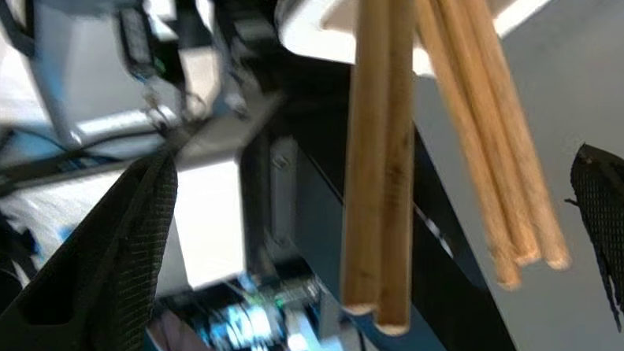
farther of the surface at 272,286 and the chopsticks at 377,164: The surface at 272,286
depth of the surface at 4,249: 0.349 m
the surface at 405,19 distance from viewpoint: 0.117 m
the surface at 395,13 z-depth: 0.116 m
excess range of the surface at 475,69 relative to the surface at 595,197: 0.043 m
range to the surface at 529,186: 0.152 m
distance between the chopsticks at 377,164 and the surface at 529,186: 0.070 m
